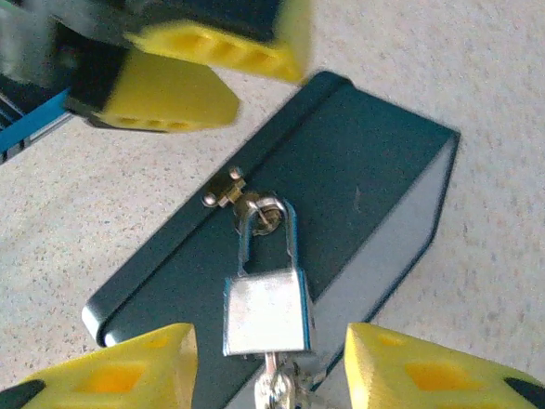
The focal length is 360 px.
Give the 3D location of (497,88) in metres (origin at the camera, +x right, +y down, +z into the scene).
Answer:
(0.186, -0.096, 0.303)

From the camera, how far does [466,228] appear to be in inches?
9.93

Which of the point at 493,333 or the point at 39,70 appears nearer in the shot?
the point at 39,70

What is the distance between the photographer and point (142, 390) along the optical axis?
0.060 m

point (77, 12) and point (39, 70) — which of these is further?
point (39, 70)

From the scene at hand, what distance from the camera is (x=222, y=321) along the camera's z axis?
13.7cm

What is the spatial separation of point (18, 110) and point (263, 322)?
1.944 feet

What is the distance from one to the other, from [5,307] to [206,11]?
0.383 metres

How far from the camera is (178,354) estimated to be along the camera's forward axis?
0.077 m

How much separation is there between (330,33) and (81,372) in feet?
1.362

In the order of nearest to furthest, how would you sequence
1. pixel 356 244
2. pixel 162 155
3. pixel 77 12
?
pixel 77 12 → pixel 356 244 → pixel 162 155

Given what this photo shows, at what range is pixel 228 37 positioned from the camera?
0.309 ft

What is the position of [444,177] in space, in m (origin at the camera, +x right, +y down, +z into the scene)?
(0.083, -0.013, 0.176)

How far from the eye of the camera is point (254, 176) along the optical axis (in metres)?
0.167

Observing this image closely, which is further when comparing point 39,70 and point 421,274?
point 421,274

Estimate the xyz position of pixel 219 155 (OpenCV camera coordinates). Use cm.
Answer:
(-5.2, -4.8, 35.9)

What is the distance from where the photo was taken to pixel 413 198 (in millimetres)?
154

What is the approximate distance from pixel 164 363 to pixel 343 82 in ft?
0.505

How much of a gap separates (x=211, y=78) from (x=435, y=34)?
280mm

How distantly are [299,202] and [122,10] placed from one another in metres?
0.095

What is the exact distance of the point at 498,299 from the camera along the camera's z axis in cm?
22.5

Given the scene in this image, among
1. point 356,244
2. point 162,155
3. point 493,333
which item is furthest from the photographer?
point 162,155

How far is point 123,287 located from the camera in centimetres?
15.3
